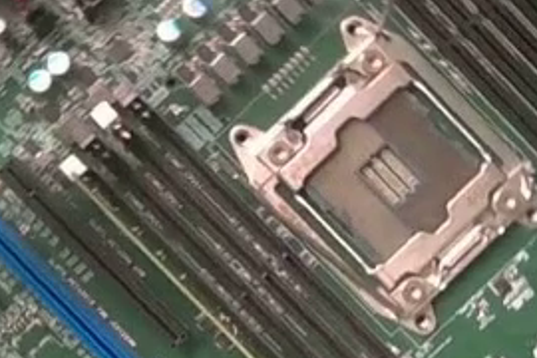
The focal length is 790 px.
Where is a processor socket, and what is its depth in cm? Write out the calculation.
Pixel: (380, 168)
Edges: (309, 94), (472, 257)
Size in pixels = √((472 - 309)² + (257 - 94)²) = 231 px
Actual size ≈ 8.3 cm
Distance from the camera = focal length · actual size / size in pixels = 790 · 8.3 / 231 = 28.4 cm
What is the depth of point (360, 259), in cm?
28.2
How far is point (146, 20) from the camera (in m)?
0.28
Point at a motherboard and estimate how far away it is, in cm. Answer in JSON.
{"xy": [285, 142], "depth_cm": 28.0}
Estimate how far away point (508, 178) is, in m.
0.28
